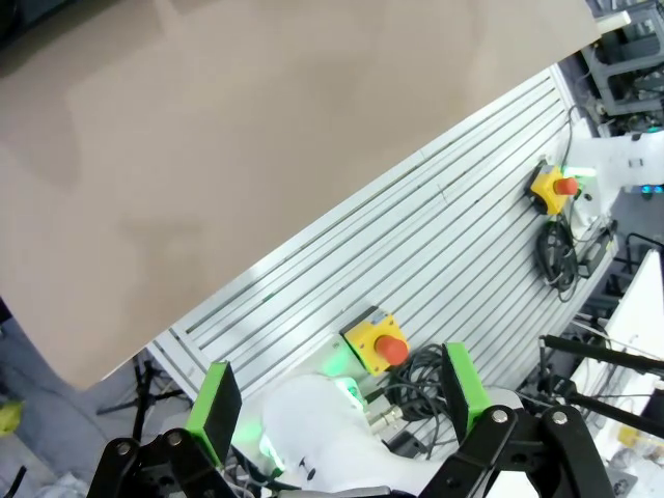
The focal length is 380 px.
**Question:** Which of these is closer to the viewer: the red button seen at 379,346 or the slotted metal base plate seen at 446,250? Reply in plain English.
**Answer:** Of the two, the red button seen at 379,346 and the slotted metal base plate seen at 446,250, the one nearest the camera is the red button.

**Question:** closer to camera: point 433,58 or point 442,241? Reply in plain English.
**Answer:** From the camera's viewpoint, the closer of point 433,58 and point 442,241 is point 433,58.

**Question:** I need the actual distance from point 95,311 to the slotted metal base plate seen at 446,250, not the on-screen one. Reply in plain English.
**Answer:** Going straight from point 95,311 to the slotted metal base plate seen at 446,250 covers 55.7 cm.

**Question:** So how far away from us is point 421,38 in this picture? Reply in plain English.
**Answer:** From the lens, point 421,38 is about 44.1 cm away.

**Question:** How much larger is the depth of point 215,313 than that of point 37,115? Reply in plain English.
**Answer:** Point 215,313 sits deeper in the scene than point 37,115, by 23.6 cm.

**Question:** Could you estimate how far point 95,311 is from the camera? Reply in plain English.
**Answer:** The distance between the lens and point 95,311 is 32.9 cm.

